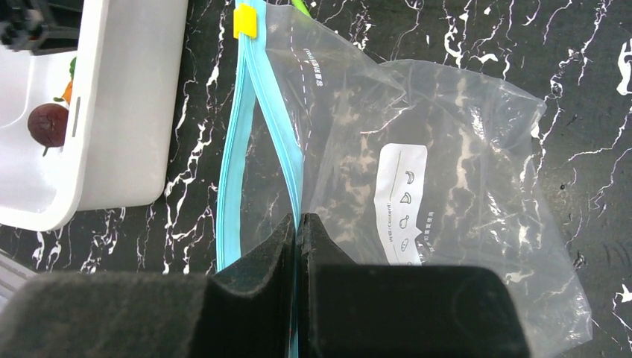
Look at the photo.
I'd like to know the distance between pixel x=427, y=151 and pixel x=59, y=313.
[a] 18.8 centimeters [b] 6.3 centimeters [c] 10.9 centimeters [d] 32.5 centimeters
[d] 32.5 centimeters
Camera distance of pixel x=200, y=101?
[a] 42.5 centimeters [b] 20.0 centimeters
[a] 42.5 centimeters
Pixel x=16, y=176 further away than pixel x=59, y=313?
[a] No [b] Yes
[b] Yes
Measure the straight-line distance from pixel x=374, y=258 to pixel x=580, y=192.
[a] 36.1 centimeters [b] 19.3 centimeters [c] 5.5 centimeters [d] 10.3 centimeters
[b] 19.3 centimeters
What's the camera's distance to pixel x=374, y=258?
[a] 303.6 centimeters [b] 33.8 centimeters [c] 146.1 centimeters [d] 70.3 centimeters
[b] 33.8 centimeters
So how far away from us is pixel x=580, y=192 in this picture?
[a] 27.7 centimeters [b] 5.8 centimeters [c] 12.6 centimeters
[a] 27.7 centimeters
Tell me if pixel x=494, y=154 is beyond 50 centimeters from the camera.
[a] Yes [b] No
[b] No
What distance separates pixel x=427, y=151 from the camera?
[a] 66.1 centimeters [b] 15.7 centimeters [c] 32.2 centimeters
[c] 32.2 centimeters
